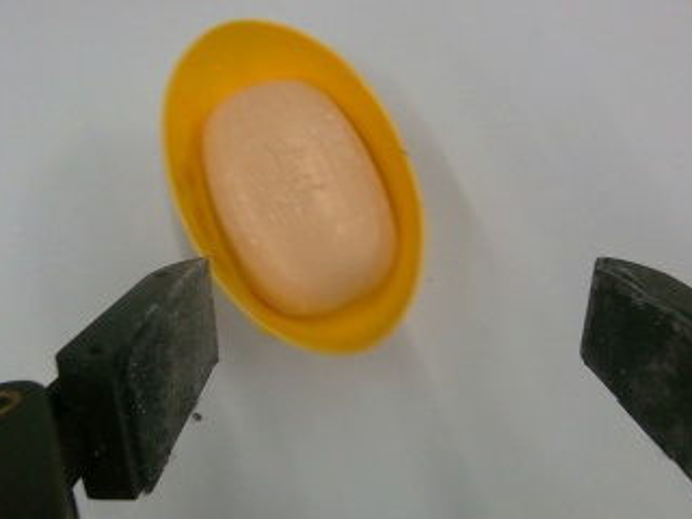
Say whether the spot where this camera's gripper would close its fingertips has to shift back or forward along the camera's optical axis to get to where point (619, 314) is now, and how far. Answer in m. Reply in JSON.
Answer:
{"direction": "back", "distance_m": 0.029}

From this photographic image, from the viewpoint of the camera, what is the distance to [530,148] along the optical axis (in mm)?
216

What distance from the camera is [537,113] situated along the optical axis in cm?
22.2

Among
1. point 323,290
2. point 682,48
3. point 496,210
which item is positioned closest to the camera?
point 323,290

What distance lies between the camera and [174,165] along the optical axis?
0.516 feet

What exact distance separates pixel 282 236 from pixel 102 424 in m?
0.092

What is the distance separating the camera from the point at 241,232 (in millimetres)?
153

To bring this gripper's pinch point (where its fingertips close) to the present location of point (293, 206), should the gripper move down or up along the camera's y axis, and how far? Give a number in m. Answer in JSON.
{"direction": "up", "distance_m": 0.024}

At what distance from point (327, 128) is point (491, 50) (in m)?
0.124

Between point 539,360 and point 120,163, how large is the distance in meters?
0.201

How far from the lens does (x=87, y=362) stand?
2.50 inches

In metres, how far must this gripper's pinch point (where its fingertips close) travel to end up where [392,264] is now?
0.046

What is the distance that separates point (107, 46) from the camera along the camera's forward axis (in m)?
0.239

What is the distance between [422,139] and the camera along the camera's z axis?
218mm

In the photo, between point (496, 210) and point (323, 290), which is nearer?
point (323, 290)

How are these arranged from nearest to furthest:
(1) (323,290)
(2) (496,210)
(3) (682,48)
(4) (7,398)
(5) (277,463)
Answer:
1. (4) (7,398)
2. (1) (323,290)
3. (5) (277,463)
4. (2) (496,210)
5. (3) (682,48)

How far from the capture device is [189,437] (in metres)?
0.178

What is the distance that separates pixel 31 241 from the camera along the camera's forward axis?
8.06 inches

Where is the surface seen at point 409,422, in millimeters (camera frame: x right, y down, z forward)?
(24, 62, 178)

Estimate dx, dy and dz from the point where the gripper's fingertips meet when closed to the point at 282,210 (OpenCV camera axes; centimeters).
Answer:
(-3.3, -2.2, 4.1)

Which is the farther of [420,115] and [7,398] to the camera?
[420,115]

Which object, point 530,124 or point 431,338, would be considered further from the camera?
point 530,124

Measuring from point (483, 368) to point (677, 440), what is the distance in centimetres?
11.4

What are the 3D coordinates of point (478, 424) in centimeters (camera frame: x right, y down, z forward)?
(5.1, 6.3, 17.7)

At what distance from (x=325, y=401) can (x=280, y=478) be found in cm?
3.2

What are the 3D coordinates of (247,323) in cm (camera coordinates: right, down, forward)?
(-3.9, 2.6, 19.1)

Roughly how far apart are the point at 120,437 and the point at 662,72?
27.7 cm
